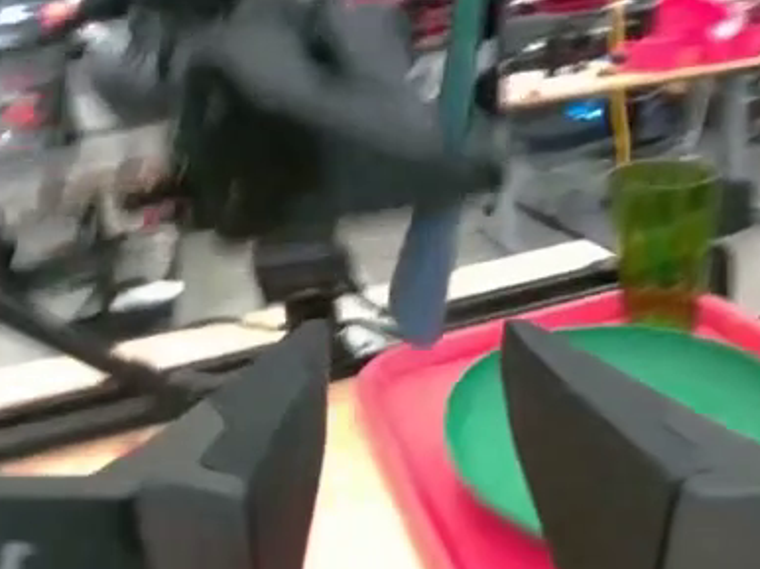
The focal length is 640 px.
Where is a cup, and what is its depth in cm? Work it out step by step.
Position in the image: (666, 191)
Edge pixels: (619, 244), (709, 244)
Apparent span = 709 - 619 = 90 px
Real span ≈ 7.2 cm
Depth = focal length × real span / apparent span = 640 × 7.2 / 90 = 51.2 cm
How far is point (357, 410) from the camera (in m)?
0.55
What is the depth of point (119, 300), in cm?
273.8
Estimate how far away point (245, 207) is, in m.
0.18
